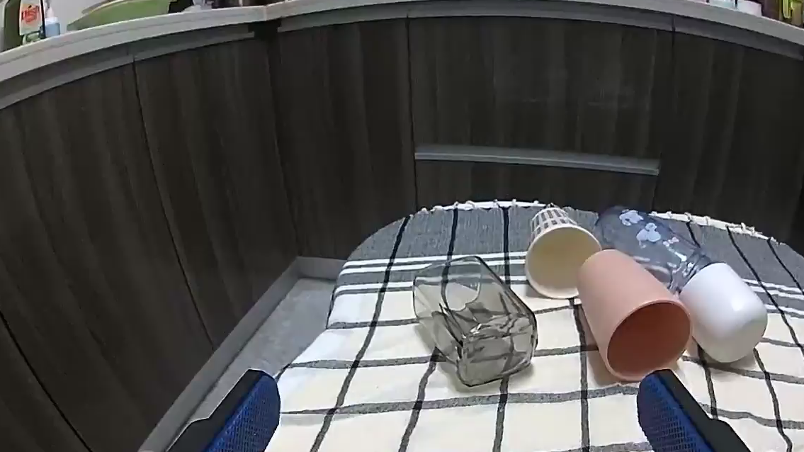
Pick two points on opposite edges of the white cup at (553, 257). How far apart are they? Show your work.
Real span ≈ 7.5 cm
Edge pixels: (536, 290), (573, 220)
Span in pixels = √((573 - 536)² + (290 - 220)²) = 79 px
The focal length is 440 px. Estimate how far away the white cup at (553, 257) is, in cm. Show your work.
Distance from the camera = focal length · real span / span in pixels = 440 · 7.5 / 79 = 41.8 cm
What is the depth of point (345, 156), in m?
1.072
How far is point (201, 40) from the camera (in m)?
0.716
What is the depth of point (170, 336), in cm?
73.2
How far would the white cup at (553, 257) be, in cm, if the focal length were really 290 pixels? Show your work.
Distance from the camera = focal length · real span / span in pixels = 290 · 7.5 / 79 = 27.5 cm
